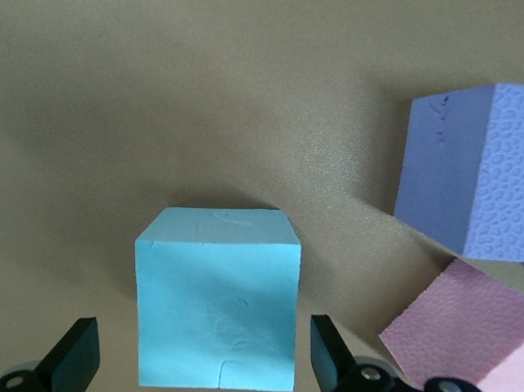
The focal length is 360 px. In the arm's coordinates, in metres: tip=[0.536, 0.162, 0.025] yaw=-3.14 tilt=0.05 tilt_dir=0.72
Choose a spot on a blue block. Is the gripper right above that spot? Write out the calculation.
Blue block: at (216, 297)
Going straight down, the gripper lands at: (204, 322)
Gap right in the picture ≈ 0.008 m
Gap up in the picture ≈ 0.027 m
Picture right, in the arm's axes = (cos(yaw), sin(yaw)) = (cos(-3.14), sin(-3.14)) = (-1.000, -0.002)
Picture up, in the arm's axes = (-sin(yaw), cos(yaw)) = (0.002, -1.000)
Move = gap right × picture right + gap up × picture up = 0.008 × (-1.000, -0.002) + 0.027 × (0.002, -1.000) = (-0.008, -0.027) m
Goal = tip + move = (0.536, 0.162) + (-0.008, -0.027) = (0.528, 0.135) m
Length of the move = √((-0.008)² + (-0.027)²) = 0.028 m
Lined up (within 0.02 m)? 0.028 ≥ 0.02, so no
